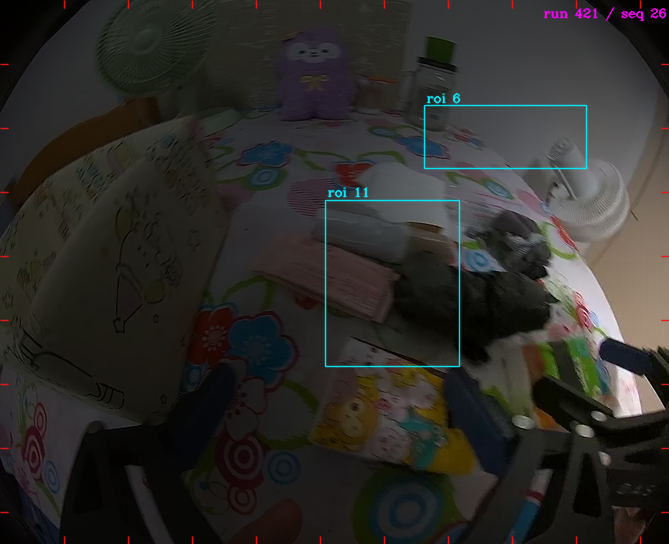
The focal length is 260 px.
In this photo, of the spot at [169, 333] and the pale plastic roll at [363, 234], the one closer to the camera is the spot at [169, 333].
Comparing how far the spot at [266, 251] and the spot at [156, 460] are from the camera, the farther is the spot at [266, 251].
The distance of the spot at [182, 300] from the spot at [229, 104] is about 55.4 cm.
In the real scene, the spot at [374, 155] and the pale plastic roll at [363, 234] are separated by 17.9 cm, point to point.
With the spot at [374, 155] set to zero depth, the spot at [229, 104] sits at 14.5 cm.
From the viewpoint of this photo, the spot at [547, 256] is 15.4 cm away.
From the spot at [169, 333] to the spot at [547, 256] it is 25.9 cm.
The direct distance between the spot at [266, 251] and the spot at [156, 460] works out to 15.0 cm.
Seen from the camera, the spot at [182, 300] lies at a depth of 12.0 cm.
